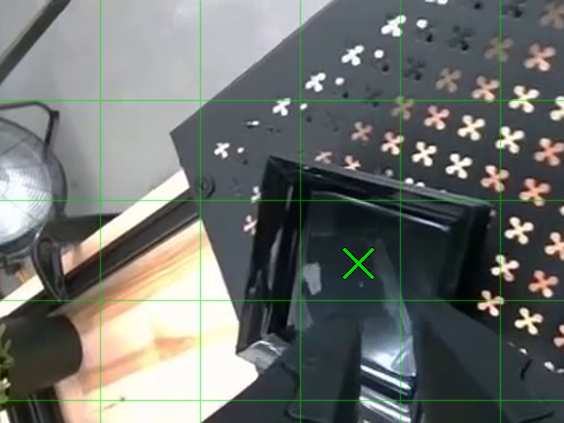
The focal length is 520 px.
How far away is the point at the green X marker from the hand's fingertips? Around 4.4 cm, I'd say.
